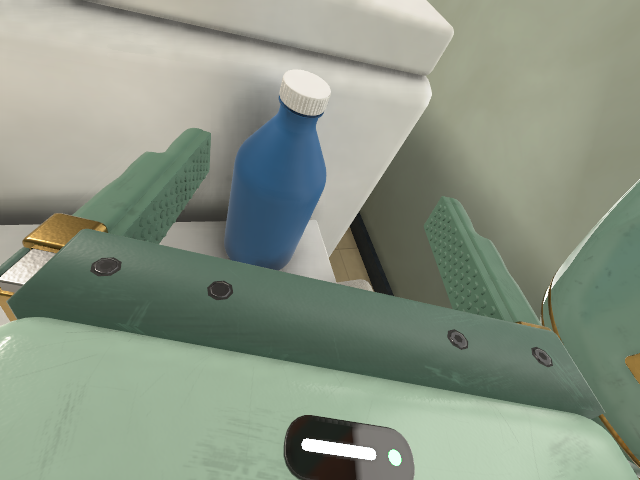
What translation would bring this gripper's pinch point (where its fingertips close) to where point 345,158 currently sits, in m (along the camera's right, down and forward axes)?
(0.035, -0.093, 0.309)

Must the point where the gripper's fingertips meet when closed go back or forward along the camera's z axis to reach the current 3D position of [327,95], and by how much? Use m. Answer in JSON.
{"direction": "forward", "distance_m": 0.109}

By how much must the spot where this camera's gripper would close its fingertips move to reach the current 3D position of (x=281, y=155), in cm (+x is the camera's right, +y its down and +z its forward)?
(-3.9, -5.0, 13.5)

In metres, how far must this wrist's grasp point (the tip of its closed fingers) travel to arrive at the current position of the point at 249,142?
0.183

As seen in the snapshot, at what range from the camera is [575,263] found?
35.7 cm

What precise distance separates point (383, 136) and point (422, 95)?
0.070 m

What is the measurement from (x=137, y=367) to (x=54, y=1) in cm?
35.0

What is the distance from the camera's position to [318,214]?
1.845ft

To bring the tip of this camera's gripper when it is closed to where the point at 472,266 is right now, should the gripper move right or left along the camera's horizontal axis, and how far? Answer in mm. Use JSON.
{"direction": "right", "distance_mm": 54}

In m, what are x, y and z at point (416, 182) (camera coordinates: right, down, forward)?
(0.392, -0.233, 1.258)

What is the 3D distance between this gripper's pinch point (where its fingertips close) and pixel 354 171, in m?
0.352

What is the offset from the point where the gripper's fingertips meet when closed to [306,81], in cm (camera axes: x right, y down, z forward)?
(-1.5, -10.6, 11.1)

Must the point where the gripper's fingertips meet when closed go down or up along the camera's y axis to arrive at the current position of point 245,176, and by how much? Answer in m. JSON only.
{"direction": "up", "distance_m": 0.034}

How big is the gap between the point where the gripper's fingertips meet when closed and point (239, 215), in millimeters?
213

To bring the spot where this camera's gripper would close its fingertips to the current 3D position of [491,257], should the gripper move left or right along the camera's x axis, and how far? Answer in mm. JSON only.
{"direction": "right", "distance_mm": 62}

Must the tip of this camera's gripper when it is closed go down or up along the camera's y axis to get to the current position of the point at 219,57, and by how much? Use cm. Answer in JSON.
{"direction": "up", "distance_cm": 15.1}

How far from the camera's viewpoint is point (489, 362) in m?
0.064

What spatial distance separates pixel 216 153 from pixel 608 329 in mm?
471

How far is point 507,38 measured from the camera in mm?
890

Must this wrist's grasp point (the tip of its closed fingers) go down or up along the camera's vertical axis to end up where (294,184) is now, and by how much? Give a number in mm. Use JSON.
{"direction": "up", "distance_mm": 26}
